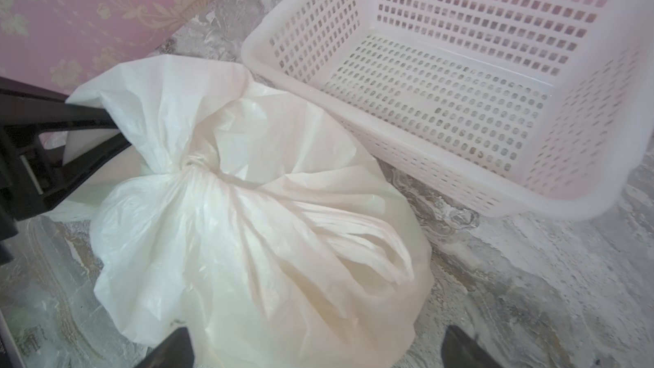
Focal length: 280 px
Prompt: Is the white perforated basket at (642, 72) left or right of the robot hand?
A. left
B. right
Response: B

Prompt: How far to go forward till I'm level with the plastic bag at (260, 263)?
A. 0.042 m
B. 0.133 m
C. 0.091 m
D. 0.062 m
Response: D

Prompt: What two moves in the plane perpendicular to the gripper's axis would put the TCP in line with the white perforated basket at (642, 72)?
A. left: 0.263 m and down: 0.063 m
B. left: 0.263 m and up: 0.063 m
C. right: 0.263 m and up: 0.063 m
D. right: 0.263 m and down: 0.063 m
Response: C

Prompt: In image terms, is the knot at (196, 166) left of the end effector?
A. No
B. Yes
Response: B

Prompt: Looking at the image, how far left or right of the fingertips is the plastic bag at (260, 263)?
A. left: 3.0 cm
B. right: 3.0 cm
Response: A

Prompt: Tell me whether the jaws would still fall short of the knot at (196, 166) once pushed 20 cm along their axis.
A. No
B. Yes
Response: A

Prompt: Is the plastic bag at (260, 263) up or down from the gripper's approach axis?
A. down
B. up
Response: A

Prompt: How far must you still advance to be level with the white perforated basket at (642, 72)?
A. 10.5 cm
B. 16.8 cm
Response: B

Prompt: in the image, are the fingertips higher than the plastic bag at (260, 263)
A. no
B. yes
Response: A

